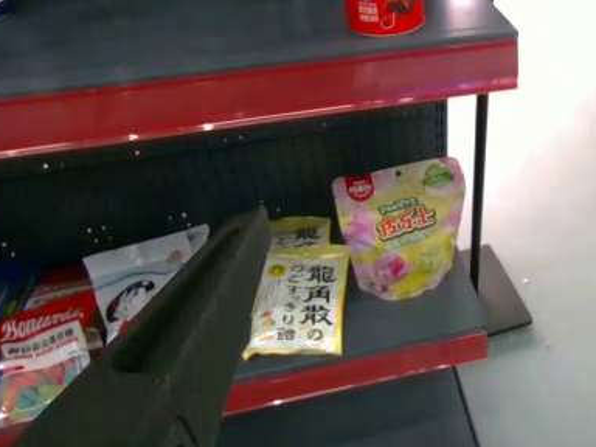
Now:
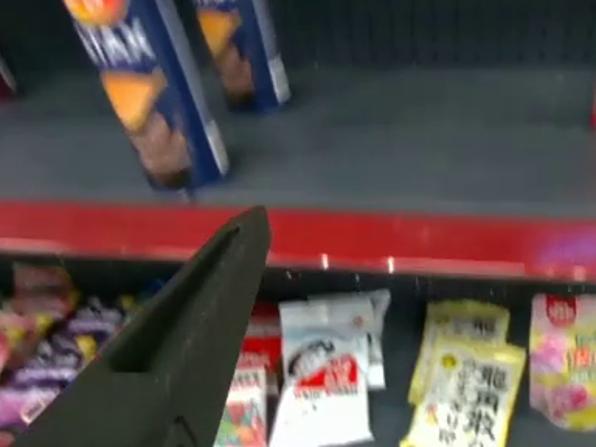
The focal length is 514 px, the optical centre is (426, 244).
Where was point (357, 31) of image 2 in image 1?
out of view
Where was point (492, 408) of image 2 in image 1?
[325, 299]
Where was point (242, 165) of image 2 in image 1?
out of view
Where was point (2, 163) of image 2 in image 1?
out of view
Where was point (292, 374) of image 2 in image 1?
[113, 321]
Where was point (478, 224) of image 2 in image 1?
[227, 78]
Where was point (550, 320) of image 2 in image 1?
[352, 199]
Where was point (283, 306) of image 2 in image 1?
[88, 260]
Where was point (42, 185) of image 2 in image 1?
out of view
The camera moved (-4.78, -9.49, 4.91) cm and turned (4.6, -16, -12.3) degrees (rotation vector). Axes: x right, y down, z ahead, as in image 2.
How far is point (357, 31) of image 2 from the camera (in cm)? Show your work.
Match in image 1: out of view, so can't triangulate
Depth ≈ 60.0 cm
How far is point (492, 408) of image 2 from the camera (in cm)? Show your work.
Match in image 1: (325, 299)
Lens distortion: small
With the camera's turn undone = (325, 299) rotated by (-4.6, 16, 12.3) degrees = (455, 332)
Shift in y = 332 − 408 = -76 px
Pixels from centre = 332 − 244 = 88 px
Depth = (focal length × move down − pixels from centre × move ahead) ÷ shift = (514 × (-9.49) − 88 × 4.91) ÷ (-76) = (-4877.86 − 432.08) ÷ (-76) = -5309.94 ÷ (-76) = 69.9 cm
